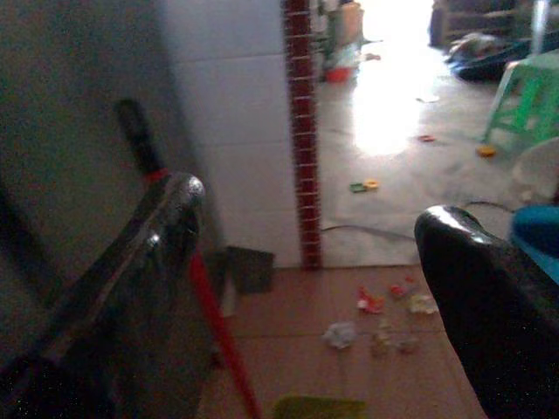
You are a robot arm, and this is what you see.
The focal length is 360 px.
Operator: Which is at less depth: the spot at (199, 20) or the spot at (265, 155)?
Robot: The spot at (199, 20)
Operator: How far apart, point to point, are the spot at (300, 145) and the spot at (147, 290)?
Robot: Approx. 36.7 in
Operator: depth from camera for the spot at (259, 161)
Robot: Approx. 39.9 in
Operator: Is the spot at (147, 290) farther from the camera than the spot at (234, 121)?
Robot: No
